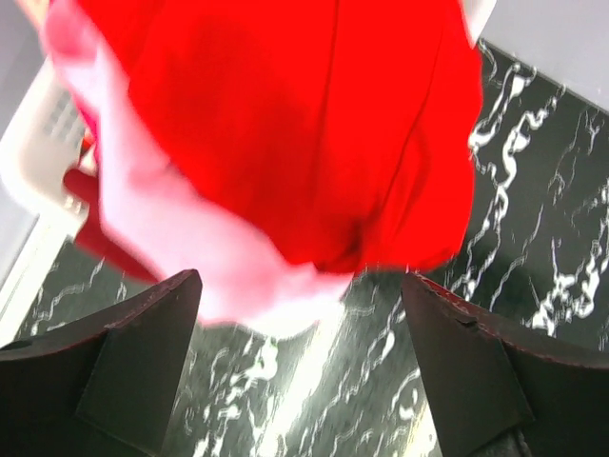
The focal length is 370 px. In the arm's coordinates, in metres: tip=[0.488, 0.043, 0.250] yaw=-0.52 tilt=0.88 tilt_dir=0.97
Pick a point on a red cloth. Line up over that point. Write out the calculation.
Red cloth: at (363, 116)
Spot straight below the gripper: (292, 268)
Offset right in the image ≈ 0.028 m
Offset up in the image ≈ 0.071 m
Image right, in the arm's axes = (cos(yaw), sin(yaw)) = (cos(-0.52), sin(-0.52)) = (0.868, -0.497)
Image up, in the arm's axes = (-sin(yaw), cos(yaw)) = (0.497, 0.868)
Move = offset right × image right + offset up × image up = 0.028 × (0.868, -0.497) + 0.071 × (0.497, 0.868) = (0.060, 0.048) m
New position = tip + move = (0.488, 0.043) + (0.060, 0.048) = (0.548, 0.091) m
Distance to move = √(0.060² + 0.048²) = 0.077 m
Lined up to begin with (within 0.02 m)? 0.077 ≥ 0.02, so no
